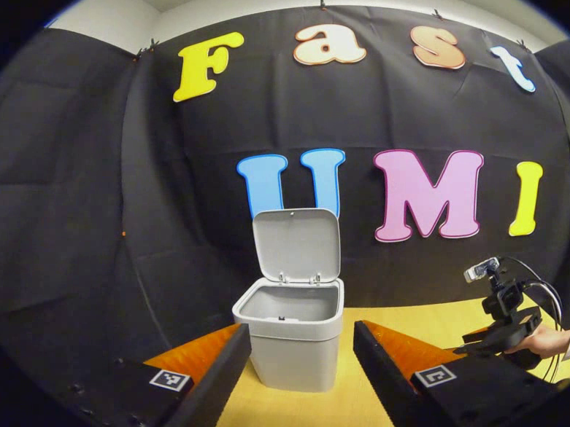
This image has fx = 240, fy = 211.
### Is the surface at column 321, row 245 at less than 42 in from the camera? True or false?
True.

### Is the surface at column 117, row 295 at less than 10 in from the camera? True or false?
False.

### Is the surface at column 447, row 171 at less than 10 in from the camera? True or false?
False.

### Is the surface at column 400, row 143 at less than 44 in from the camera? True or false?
True.

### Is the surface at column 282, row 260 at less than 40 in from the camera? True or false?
True.

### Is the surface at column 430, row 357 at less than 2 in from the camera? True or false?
False.

